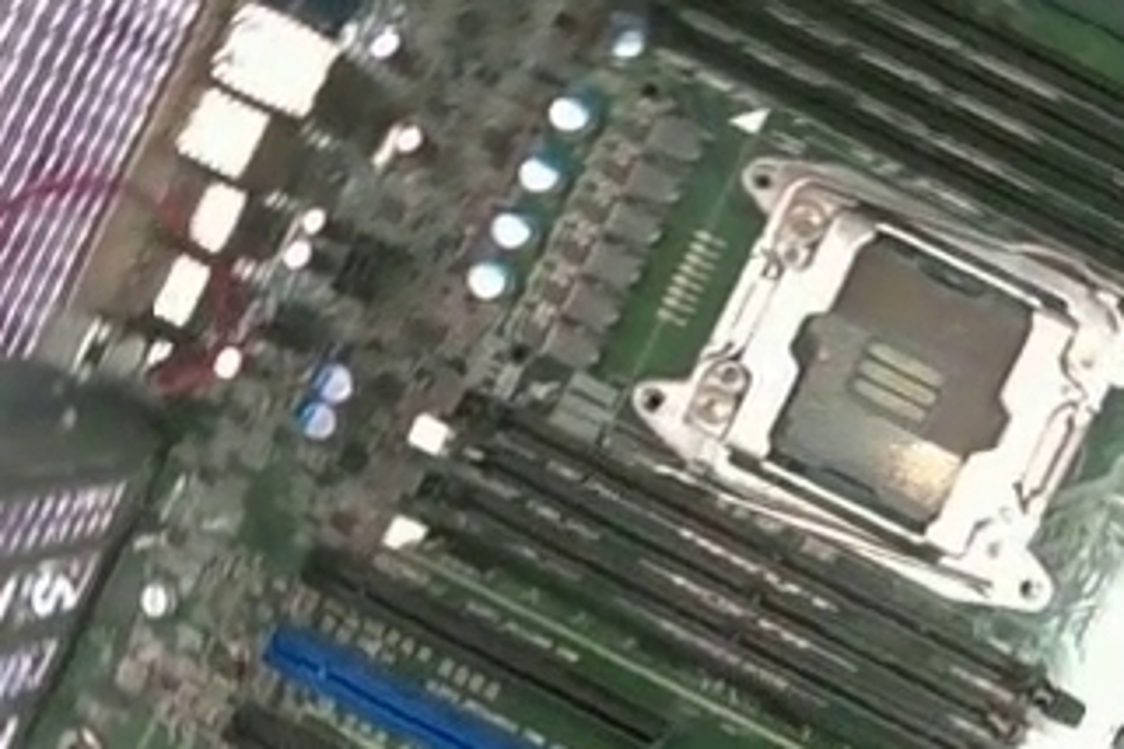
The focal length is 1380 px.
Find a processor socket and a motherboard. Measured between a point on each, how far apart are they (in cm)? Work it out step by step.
Processor socket: at (908, 369), depth ≈ 30.8 cm
Motherboard: at (789, 397), depth ≈ 30.8 cm
Gap across the image ≈ 2.7 cm
Depth gap = 30.8 − 30.8 = 0.0 cm
Straight-line distance = √(gap across the image² + depth gap²) = √(2.7² + 0.0²) = 2.7 cm
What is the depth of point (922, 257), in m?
0.31
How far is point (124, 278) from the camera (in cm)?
29.8
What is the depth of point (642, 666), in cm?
31.3
